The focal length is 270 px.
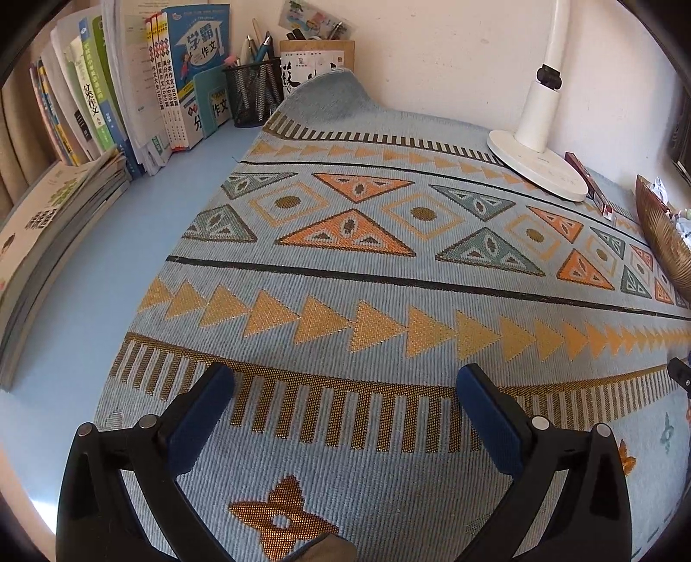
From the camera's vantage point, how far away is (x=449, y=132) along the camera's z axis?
29.0 cm

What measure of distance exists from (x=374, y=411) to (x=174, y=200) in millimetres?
239

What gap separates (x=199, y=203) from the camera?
0.196 m

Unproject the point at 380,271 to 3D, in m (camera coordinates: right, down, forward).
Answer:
(0.021, -0.010, 0.149)

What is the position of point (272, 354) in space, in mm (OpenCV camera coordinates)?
(-33, 31, 119)

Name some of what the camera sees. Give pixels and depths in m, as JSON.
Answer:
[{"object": "blue worktop", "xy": [143, 242], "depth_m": 0.167}]

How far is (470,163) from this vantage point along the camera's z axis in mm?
238

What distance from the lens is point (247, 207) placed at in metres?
0.186

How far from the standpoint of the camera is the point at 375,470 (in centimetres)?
8.9

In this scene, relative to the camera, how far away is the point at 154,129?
0.723ft

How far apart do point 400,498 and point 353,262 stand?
12.4cm

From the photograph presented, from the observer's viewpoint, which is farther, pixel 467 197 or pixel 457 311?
pixel 467 197

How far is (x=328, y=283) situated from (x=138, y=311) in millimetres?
122

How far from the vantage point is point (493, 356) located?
117 mm

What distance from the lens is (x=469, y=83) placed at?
0.882ft

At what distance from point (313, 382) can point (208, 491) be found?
0.072m

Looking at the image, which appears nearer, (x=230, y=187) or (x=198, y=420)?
(x=198, y=420)

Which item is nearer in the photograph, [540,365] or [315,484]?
[315,484]
